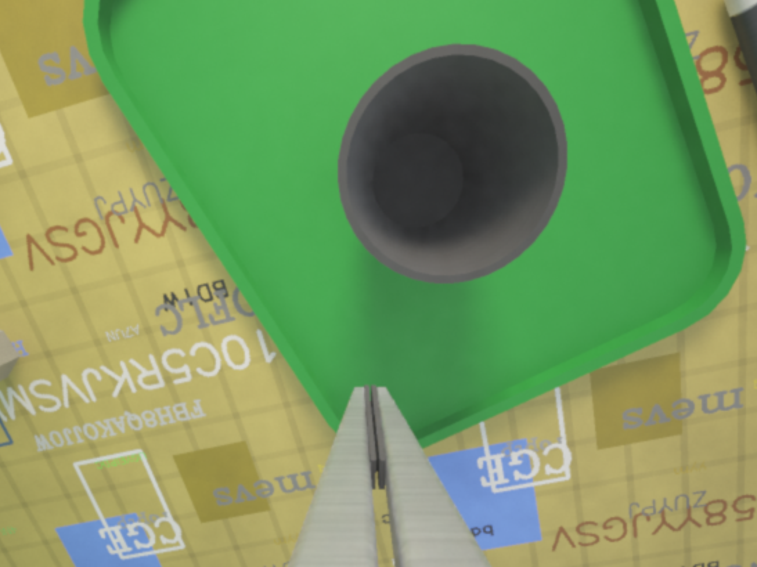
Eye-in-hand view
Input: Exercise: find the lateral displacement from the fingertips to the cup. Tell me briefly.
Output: Roughly 47 millimeters to the right.
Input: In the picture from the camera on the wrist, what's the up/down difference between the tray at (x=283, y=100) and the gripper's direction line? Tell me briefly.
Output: Approximately 107 millimeters up.
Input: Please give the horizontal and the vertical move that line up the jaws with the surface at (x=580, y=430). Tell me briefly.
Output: It needs 141 millimeters to the right and 85 millimeters down.
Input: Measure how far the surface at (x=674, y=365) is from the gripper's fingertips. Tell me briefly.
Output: 215 millimeters from the fingertips.
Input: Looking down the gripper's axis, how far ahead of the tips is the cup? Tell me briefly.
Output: Approx. 96 millimeters.
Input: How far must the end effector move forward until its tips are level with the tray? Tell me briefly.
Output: 104 millimeters from the fingertips.
